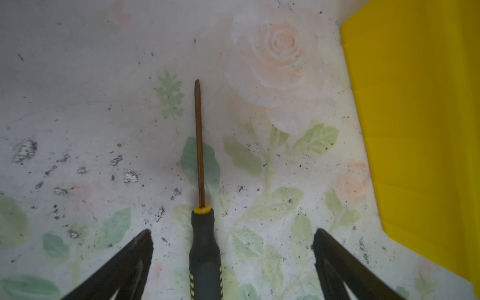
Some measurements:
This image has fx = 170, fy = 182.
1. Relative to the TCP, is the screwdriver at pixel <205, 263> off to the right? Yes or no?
No
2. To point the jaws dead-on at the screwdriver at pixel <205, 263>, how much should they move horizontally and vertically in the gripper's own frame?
Left 21 mm, down 44 mm
